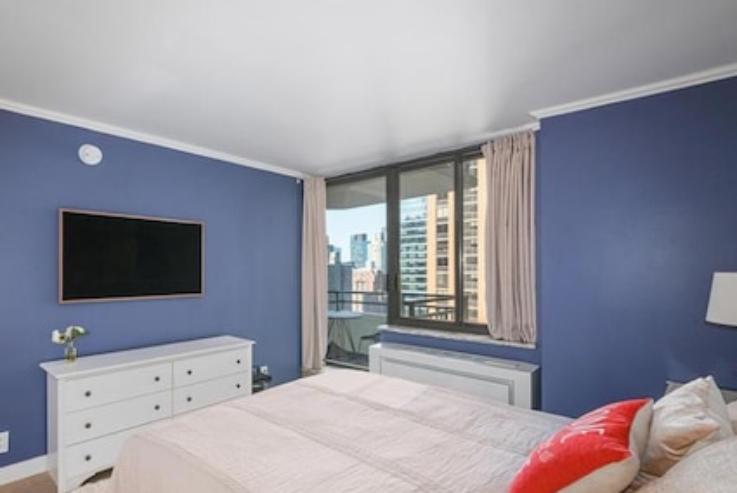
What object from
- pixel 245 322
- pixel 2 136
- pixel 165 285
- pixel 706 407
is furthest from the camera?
pixel 245 322

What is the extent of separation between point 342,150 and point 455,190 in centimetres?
110

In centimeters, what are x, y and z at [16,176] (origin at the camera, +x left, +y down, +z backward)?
(238, -47, -246)

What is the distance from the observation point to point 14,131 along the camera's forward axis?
2.48 meters

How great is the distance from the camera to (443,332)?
3.91 m

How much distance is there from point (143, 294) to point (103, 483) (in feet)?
4.68

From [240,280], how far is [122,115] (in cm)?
182

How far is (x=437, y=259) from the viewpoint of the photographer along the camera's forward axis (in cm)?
413

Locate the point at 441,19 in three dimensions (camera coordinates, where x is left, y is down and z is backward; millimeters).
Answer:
(-292, -1001, -2040)

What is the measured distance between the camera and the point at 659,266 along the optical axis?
112 inches

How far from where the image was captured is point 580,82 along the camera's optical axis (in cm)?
280

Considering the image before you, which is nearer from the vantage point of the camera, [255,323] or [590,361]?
[590,361]

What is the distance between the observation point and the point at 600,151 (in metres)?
3.07

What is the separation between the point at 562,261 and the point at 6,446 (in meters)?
4.02

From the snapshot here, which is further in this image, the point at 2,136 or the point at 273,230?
the point at 273,230

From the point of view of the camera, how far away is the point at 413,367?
145 inches

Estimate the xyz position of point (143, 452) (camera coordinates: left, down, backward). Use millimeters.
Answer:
(912, 829, -1436)

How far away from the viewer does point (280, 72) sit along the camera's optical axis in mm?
2375

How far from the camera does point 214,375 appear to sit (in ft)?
10.3

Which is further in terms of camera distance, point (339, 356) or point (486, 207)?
point (339, 356)

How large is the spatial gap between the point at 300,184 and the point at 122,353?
2.69 metres

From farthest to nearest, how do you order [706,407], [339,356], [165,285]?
[339,356] → [165,285] → [706,407]

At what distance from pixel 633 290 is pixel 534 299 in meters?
0.67
